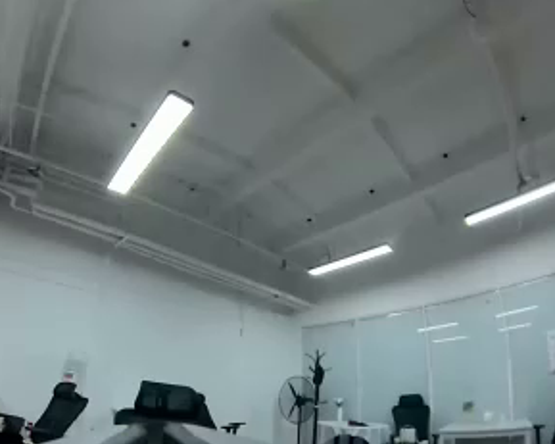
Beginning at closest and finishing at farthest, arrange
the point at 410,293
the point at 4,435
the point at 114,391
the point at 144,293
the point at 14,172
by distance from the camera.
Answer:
1. the point at 4,435
2. the point at 14,172
3. the point at 114,391
4. the point at 144,293
5. the point at 410,293

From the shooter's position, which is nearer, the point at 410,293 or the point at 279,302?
the point at 410,293

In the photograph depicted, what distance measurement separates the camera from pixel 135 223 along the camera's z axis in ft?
11.601

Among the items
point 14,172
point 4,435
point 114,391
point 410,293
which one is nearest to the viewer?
point 4,435

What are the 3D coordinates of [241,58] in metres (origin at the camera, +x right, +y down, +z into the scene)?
(-0.231, -1.433, 2.512)

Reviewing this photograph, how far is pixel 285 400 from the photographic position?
439.2 cm

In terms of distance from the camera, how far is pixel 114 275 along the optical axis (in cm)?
314.6

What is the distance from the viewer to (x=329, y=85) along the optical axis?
9.234ft

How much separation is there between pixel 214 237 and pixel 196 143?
5.694ft

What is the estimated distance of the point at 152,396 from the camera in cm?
110.2

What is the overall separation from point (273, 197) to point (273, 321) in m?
2.222

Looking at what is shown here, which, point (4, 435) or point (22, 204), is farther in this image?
point (22, 204)

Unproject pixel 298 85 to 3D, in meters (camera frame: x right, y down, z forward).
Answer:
(0.252, -1.284, 2.857)

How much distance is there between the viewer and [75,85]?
7.393 feet

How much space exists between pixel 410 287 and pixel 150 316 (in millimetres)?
3754

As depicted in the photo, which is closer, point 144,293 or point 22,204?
point 22,204

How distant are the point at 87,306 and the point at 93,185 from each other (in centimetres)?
145.2

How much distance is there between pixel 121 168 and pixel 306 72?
6.127ft

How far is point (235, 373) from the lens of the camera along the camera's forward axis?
3.962 meters

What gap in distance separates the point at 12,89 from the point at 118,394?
3362 mm

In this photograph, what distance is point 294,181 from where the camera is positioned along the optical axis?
13.159 ft

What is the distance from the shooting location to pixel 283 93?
9.521 feet

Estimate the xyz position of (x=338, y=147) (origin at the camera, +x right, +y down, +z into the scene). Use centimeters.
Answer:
(71.5, -84.9, 355.5)
